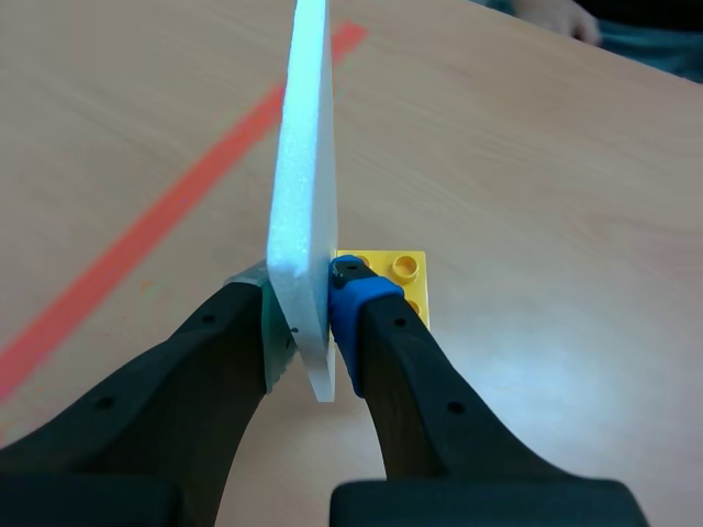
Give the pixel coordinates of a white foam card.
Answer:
(305, 165)

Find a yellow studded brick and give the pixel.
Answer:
[401,275]

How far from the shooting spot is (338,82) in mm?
314

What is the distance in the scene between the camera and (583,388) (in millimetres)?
210

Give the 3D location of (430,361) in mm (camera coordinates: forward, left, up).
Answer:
(74, -12, -17)

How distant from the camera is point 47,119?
0.282 metres

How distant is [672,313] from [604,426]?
3.20 inches

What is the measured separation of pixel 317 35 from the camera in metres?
0.094

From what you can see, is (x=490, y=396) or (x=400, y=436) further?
(x=490, y=396)

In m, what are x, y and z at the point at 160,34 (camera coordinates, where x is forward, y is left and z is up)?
(0.335, 0.156, 0.179)

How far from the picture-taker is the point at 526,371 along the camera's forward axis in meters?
0.212

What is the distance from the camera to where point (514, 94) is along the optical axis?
318mm

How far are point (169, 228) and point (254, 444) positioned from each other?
0.420 feet

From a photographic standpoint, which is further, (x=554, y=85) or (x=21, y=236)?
(x=554, y=85)

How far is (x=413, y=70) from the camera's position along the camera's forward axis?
1.068ft

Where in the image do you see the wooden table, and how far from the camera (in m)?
(528,198), 0.268 m

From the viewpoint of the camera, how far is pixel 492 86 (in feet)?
1.054

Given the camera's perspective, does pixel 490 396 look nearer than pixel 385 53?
Yes

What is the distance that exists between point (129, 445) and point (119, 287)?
0.190m

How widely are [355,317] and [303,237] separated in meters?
0.030
